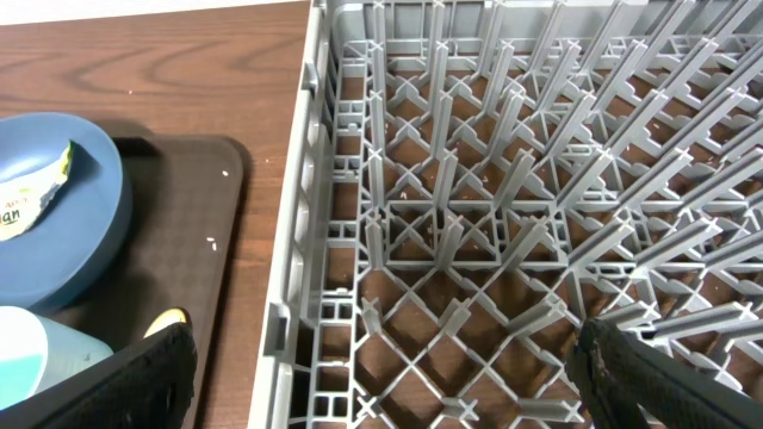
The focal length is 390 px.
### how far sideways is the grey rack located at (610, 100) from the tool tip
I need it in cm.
right 21.8

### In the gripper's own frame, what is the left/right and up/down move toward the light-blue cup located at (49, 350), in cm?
left 19.7, down 9.9

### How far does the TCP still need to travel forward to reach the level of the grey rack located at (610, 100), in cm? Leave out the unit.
30.4

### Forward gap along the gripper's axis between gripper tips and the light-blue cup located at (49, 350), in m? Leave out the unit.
0.101

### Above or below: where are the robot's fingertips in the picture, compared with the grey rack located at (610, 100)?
below

